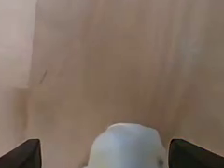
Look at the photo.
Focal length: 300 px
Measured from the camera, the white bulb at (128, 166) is 10.8 centimetres away.
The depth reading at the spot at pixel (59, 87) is 13.1 centimetres.
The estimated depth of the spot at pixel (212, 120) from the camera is 14.0 centimetres.
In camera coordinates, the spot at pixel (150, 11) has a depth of 13.0 centimetres.
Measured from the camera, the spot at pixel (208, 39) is 13.4 centimetres away.
